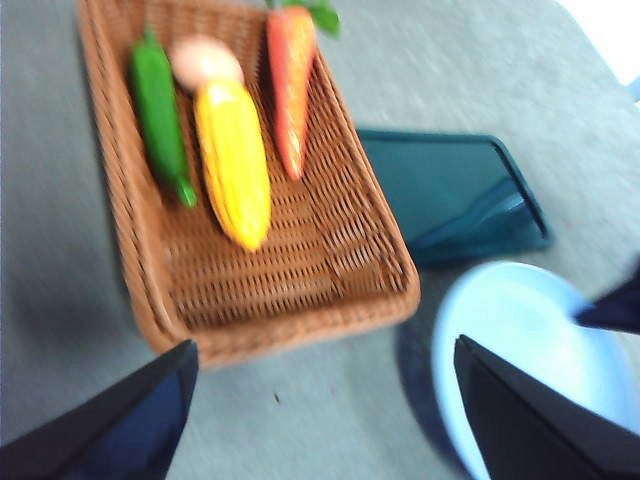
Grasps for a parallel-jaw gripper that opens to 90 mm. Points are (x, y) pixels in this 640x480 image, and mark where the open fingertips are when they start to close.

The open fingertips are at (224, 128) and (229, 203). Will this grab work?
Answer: No

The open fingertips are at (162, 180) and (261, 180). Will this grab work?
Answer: No

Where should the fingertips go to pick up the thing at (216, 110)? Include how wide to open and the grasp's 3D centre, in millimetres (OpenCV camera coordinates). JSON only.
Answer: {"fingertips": [[179, 158], [270, 169]], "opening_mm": 71, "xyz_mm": [-78, -59, 353]}

